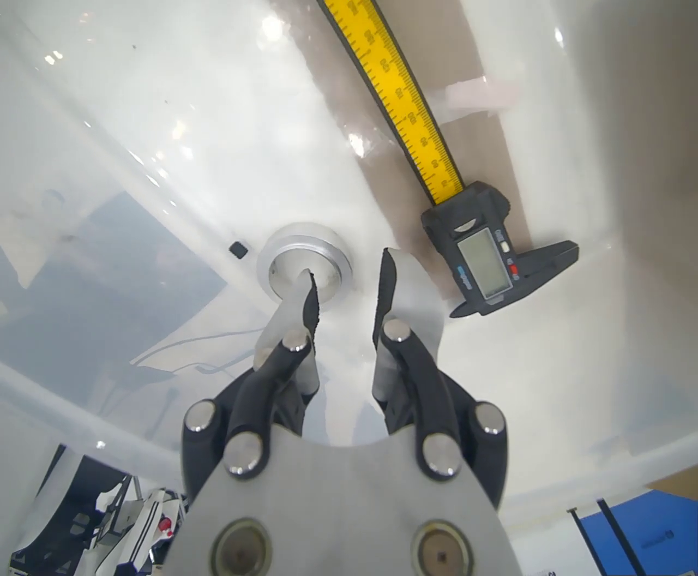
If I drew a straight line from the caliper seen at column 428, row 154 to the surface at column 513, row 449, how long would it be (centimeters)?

The distance is about 32.9cm.

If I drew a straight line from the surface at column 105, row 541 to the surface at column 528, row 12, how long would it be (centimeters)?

The distance is about 195.7cm.

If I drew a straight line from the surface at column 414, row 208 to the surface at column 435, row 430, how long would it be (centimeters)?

The distance is about 9.5cm.

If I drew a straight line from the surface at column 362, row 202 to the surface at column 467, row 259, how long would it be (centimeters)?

The distance is about 5.5cm.

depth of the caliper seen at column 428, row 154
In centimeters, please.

About 10.4cm.

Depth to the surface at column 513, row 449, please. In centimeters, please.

Looks like 27.5cm.

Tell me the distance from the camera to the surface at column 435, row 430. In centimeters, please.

Maybe 6.1cm.

